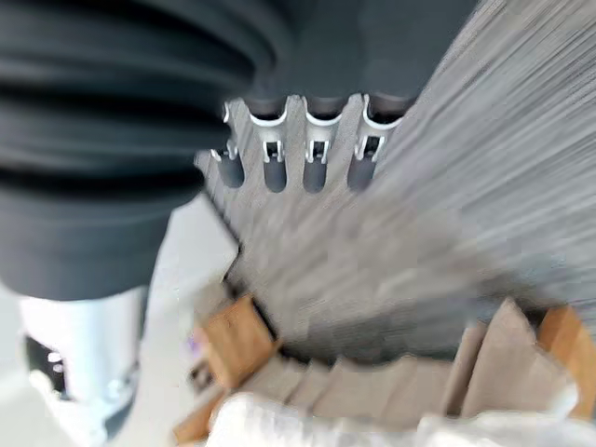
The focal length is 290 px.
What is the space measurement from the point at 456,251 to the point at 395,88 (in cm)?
75.1

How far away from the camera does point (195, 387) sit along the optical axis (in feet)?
5.83

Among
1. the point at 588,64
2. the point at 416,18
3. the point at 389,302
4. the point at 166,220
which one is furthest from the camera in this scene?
the point at 389,302

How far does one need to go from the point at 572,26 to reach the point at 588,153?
200mm

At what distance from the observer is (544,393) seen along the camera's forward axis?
42.7 cm

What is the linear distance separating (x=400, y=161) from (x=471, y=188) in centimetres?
16.7

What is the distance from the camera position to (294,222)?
1.14m

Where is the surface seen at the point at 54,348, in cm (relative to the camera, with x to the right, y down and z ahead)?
(-8.1, 3.9, 10.4)

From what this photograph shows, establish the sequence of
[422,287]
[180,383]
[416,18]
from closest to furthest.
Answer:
1. [416,18]
2. [422,287]
3. [180,383]

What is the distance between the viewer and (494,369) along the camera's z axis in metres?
0.52

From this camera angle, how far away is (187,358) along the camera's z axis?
5.959ft

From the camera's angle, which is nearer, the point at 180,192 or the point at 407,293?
the point at 180,192

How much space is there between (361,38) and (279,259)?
1266 millimetres

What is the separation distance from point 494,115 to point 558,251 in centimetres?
29.6

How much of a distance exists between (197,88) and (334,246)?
988mm

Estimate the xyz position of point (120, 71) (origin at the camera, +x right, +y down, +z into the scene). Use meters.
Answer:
(-0.028, -0.029, 0.051)

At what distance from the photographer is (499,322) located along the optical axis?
59.2 centimetres

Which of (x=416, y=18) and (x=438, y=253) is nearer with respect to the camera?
(x=416, y=18)

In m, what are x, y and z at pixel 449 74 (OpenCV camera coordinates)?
(0.323, -0.320, 0.576)

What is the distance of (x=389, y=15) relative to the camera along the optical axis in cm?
6.6

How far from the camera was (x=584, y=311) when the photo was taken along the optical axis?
1.927 feet

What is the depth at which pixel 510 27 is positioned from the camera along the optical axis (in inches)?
19.05

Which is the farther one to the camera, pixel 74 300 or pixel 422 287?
pixel 422 287
